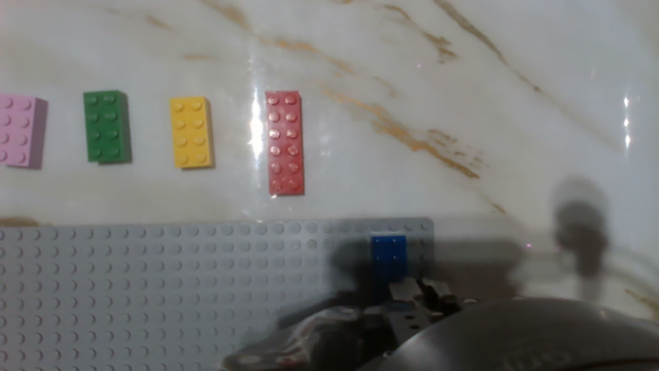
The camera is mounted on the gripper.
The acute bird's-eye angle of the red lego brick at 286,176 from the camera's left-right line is 88°.
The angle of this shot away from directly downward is 2°.
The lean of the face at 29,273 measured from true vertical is 88°.
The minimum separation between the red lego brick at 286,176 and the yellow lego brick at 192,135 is 2.5 cm.
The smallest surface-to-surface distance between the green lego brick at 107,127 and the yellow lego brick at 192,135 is 2.0 cm.
